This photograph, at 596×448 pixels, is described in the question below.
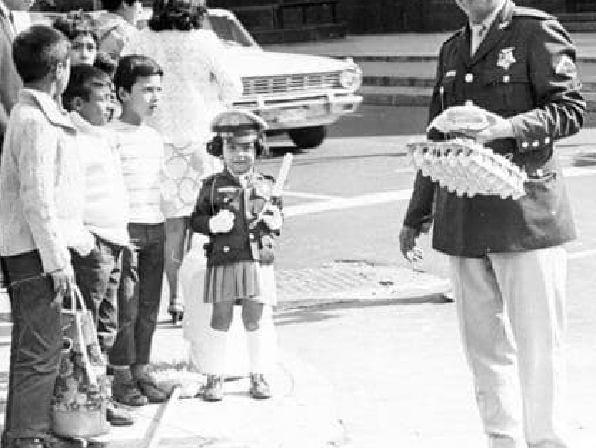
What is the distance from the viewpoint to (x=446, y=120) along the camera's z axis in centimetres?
539

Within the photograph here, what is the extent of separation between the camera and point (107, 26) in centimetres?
835

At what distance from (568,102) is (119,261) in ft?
6.70

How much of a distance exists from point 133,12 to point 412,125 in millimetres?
11978

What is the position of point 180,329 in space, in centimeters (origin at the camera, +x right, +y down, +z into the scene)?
(-63, 57, 831)

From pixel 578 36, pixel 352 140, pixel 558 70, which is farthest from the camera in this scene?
pixel 578 36

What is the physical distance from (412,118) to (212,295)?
14711 mm

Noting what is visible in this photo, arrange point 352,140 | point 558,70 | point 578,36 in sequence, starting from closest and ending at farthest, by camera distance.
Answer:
point 558,70 < point 352,140 < point 578,36

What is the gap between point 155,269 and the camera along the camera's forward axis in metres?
6.92

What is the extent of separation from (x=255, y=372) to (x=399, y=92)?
17.7 m

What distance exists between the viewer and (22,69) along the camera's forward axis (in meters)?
5.73

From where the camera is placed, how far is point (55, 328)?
570 cm

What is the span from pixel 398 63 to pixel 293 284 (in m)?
19.1

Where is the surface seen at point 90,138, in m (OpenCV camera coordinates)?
(-0.82, -0.34, 6.08)

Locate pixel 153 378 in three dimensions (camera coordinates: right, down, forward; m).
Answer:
(-0.64, 0.69, 6.91)

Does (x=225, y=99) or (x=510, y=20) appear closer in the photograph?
(x=510, y=20)

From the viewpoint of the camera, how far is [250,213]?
6896 millimetres

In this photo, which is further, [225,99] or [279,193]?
[225,99]

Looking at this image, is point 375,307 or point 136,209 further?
point 375,307

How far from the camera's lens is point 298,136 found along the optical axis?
17.2m

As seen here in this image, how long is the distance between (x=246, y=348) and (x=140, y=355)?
515 millimetres

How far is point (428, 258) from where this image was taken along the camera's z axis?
35.0ft

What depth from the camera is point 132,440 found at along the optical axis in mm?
6082
